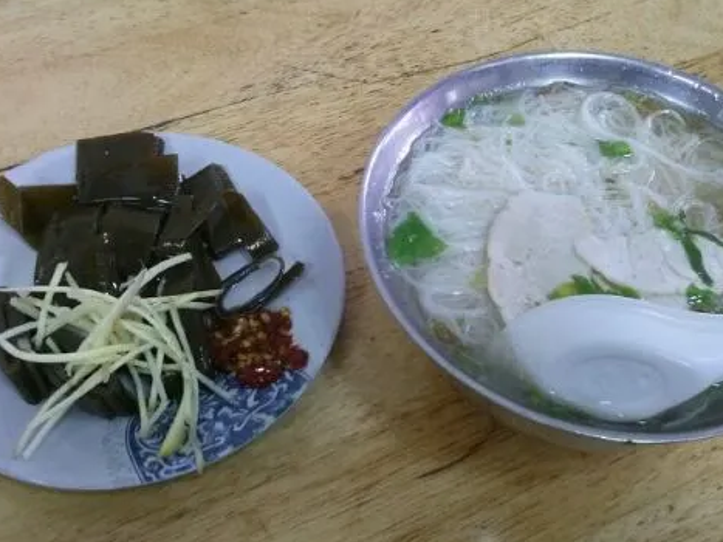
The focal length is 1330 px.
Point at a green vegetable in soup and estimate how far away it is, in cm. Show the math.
Pixel: (593, 287)
Edges: (553, 288), (640, 295)
Size in the image = sqrt((640 - 553)**2 + (295 - 288)**2) = 87 px
True size ~ 3.1 cm
Depth = focal length * true size / size in the image = 1330 * 3.1 / 87 = 47.4 cm
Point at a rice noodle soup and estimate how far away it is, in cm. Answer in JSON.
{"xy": [589, 222], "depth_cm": 49.7}
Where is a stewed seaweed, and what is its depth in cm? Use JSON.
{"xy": [118, 246], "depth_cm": 52.1}
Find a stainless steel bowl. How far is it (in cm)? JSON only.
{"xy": [633, 81], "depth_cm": 52.3}
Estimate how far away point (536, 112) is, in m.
0.529
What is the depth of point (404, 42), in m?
0.646
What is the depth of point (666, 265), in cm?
48.2
